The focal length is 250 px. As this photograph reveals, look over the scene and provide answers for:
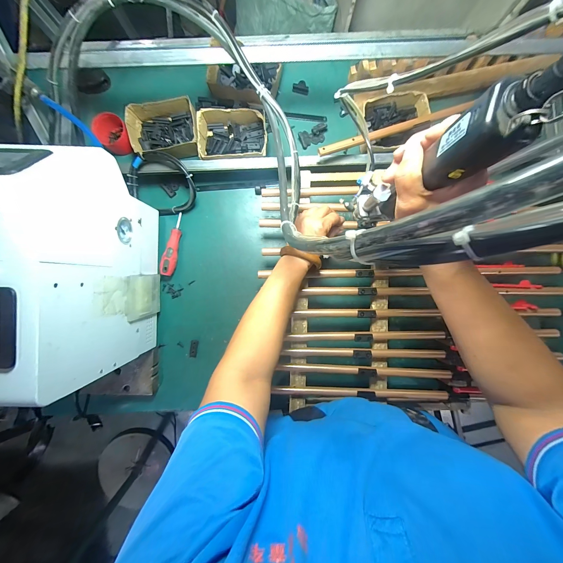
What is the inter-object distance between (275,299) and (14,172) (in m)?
0.36

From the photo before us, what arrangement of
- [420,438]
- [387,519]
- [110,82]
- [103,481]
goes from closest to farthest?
[387,519] → [420,438] → [110,82] → [103,481]

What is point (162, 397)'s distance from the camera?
574 mm

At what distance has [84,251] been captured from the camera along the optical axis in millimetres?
351

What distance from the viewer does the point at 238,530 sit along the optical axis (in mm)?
178

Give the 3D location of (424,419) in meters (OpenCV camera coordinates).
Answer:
(0.229, 0.221, 0.399)

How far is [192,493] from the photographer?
0.19 m

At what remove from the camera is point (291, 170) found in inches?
17.07

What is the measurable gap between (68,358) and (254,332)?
24.3cm

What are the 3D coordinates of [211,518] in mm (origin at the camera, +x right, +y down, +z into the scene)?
(-51, 171, 180)

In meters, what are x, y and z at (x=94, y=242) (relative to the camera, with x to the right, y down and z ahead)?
(-0.277, -0.058, 0.368)

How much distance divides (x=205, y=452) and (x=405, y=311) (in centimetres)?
41.4

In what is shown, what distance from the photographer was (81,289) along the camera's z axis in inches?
13.52

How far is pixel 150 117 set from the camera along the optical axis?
0.54m

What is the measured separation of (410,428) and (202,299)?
0.45 meters

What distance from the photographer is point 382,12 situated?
683mm

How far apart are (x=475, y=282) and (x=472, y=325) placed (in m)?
0.05

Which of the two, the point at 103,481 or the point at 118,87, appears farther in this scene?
the point at 103,481

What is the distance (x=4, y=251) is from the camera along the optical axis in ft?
0.91

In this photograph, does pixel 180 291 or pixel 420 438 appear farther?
pixel 180 291

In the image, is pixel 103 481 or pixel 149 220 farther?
pixel 103 481

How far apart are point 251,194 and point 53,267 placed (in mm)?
375

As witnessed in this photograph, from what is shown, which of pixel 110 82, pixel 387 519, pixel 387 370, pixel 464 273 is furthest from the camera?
pixel 110 82
